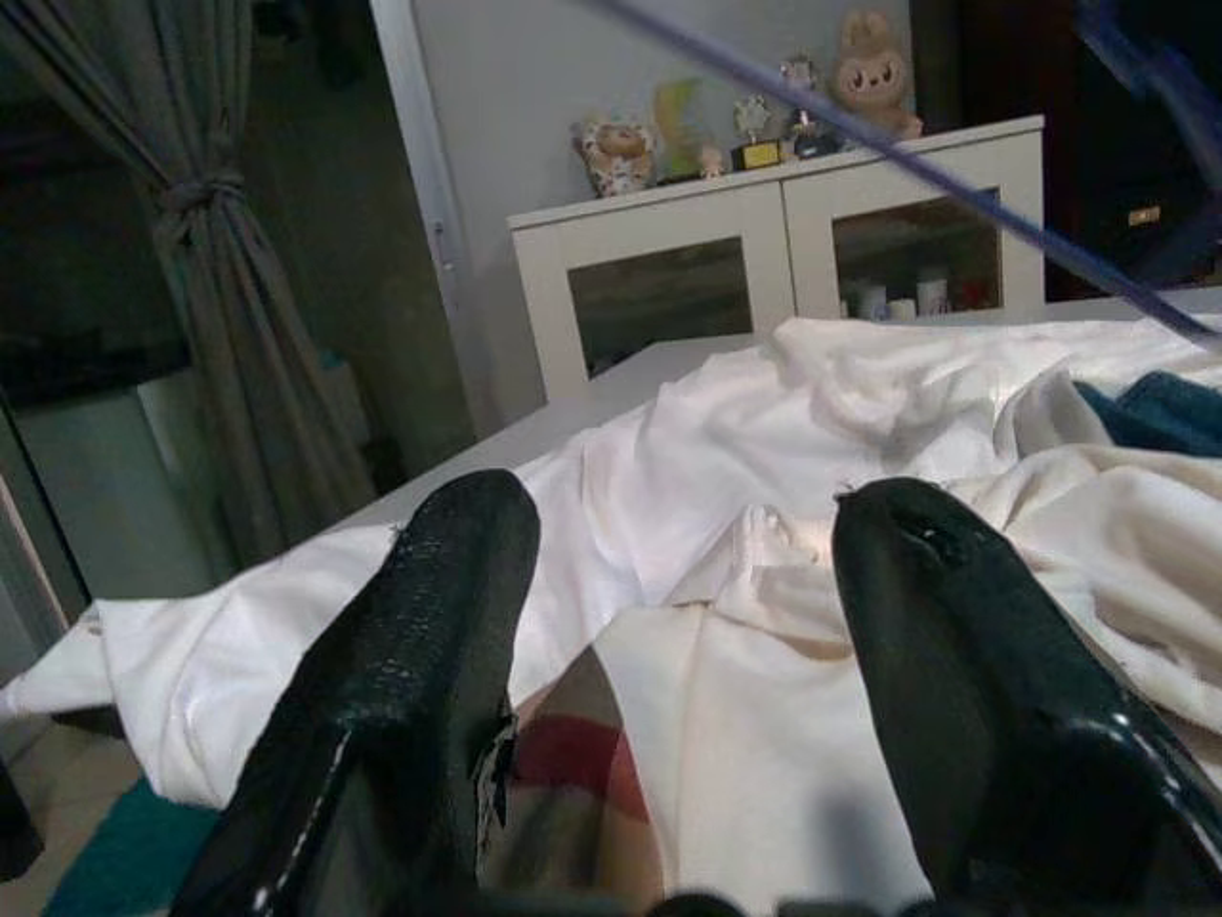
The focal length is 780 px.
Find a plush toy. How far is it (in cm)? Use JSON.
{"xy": [871, 71], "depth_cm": 127.1}
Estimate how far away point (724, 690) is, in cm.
19.8
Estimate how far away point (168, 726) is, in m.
0.285
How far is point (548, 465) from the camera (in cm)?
49.8
